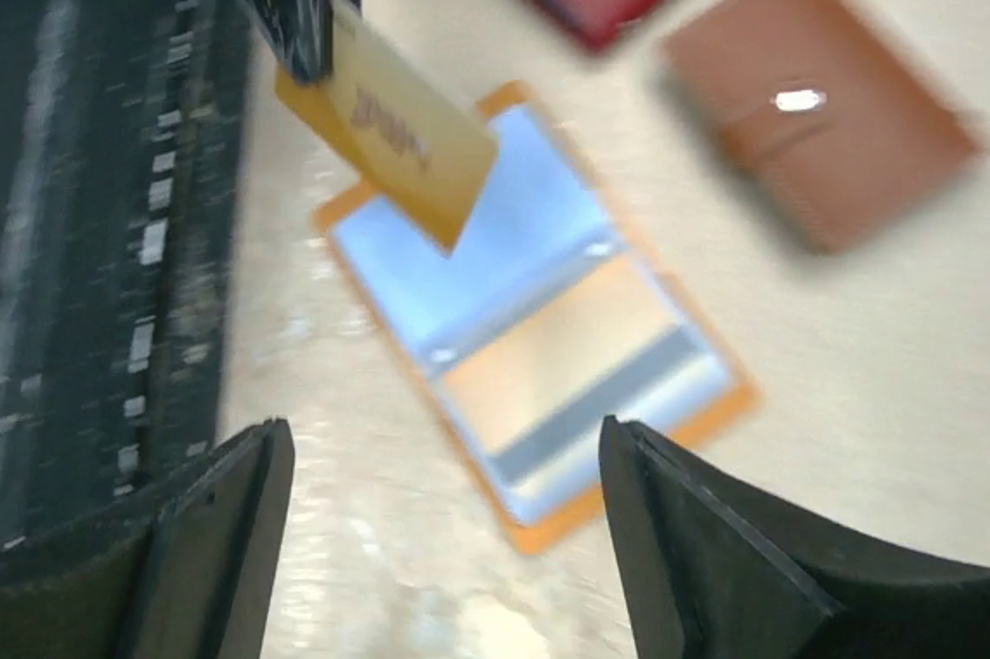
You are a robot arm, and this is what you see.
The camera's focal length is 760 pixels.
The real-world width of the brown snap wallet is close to 7.4 cm.
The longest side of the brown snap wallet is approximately 10.4 cm.
